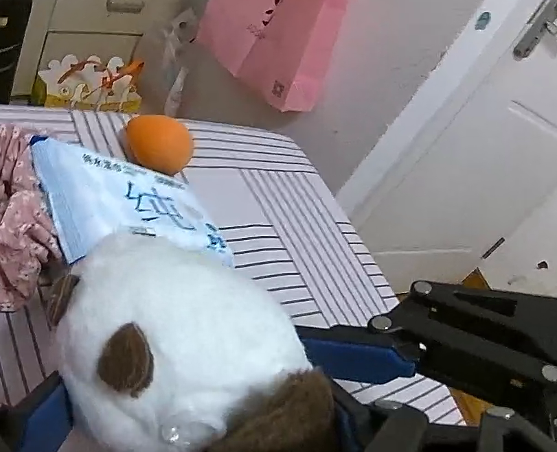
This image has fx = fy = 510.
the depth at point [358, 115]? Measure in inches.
35.4 inches
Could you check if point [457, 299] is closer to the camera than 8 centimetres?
No
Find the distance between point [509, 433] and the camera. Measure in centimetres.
8.8 centimetres
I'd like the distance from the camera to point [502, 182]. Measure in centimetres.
126.9 centimetres
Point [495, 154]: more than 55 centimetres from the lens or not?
Yes
